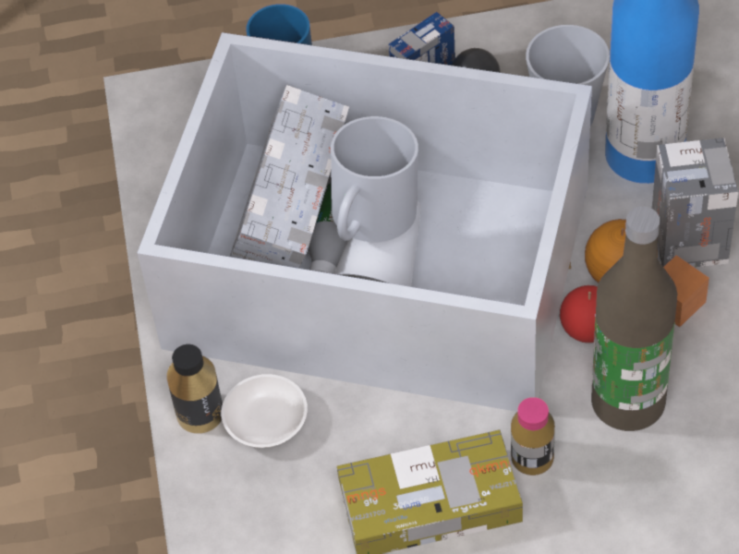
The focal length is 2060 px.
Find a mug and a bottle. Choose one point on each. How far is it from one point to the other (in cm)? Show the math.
Mug: at (374, 197), depth ~ 205.3 cm
Bottle: at (532, 437), depth ~ 200.4 cm
Difference in the image plane ~ 28.1 cm
Depth difference = 205.3 - 200.4 = 4.9 cm
Distance = sqrt(difference in the image plane**2 + depth difference**2) = sqrt(28.1**2 + 4.9**2) = 28.5 cm
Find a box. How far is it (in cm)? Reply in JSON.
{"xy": [695, 201], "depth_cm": 210.2}
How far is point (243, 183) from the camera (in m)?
2.295
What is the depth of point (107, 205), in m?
3.122
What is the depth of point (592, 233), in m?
2.166
